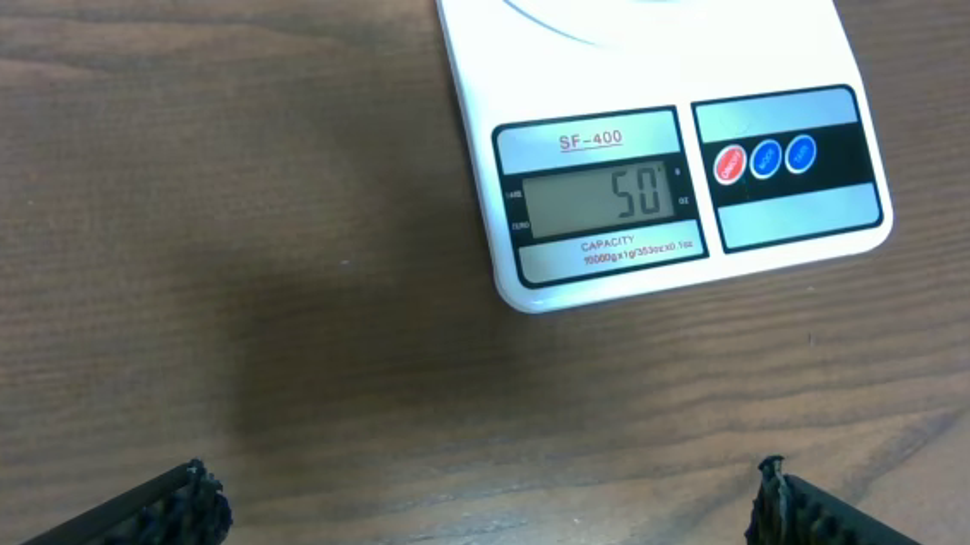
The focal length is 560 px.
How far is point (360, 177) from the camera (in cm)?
19.6
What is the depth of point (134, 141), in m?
0.189
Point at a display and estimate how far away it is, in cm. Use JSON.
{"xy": [616, 196], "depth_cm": 18.9}
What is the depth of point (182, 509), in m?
0.083
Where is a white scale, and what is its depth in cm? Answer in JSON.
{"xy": [677, 155], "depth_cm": 19.4}
